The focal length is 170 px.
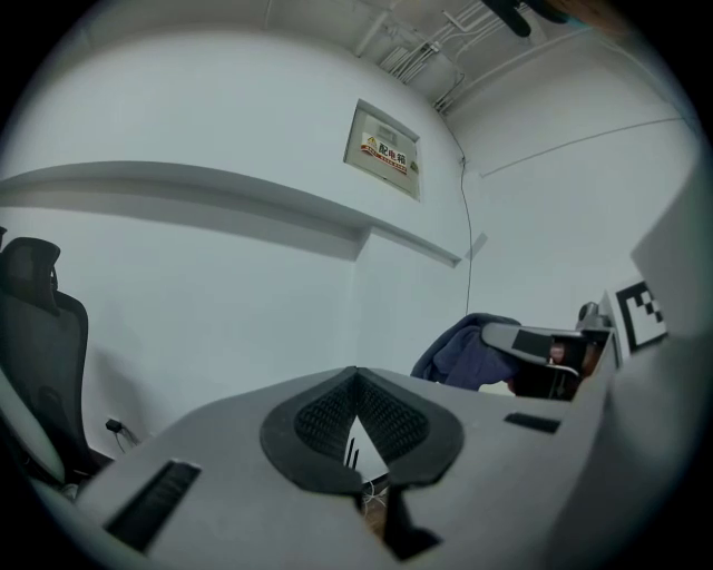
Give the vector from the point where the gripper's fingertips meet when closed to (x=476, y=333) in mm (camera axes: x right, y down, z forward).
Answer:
(126, 1, 53)

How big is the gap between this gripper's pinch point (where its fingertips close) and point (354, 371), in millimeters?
13

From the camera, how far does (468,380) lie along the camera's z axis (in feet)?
0.500

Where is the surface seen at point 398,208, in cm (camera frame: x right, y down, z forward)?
(18.5, -34.5, 70.8)

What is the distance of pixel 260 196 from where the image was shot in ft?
1.806

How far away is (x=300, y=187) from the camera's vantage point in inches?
19.98

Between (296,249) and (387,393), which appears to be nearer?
(387,393)

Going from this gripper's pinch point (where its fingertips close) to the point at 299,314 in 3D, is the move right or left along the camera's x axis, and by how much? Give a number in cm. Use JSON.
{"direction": "left", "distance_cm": 24.4}

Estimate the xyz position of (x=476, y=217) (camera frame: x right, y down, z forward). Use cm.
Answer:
(80.4, -45.6, 95.2)

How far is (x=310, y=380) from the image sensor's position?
0.293 ft

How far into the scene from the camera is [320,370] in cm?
68.5

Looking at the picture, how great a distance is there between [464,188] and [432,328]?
103.9 cm

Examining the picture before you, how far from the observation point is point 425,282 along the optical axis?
0.851 m

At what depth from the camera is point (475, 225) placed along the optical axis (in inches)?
37.89

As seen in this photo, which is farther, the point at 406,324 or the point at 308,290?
the point at 406,324

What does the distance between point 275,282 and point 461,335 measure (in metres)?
0.631

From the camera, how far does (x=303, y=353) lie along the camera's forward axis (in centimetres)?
65.6

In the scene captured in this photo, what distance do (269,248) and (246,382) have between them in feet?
1.778

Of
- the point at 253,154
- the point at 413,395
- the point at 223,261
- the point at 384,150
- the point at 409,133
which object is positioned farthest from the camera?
the point at 409,133

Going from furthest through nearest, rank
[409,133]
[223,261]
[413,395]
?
[409,133], [223,261], [413,395]

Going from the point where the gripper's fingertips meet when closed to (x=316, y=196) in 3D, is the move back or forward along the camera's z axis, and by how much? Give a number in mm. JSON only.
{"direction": "forward", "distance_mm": 431}

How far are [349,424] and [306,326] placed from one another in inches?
24.20

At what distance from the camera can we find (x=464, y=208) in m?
1.013

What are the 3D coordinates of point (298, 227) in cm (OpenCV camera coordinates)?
(-24.8, -24.1, 66.4)

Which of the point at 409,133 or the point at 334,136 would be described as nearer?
the point at 334,136

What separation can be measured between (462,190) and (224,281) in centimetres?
152.9

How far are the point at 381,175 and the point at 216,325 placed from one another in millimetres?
970
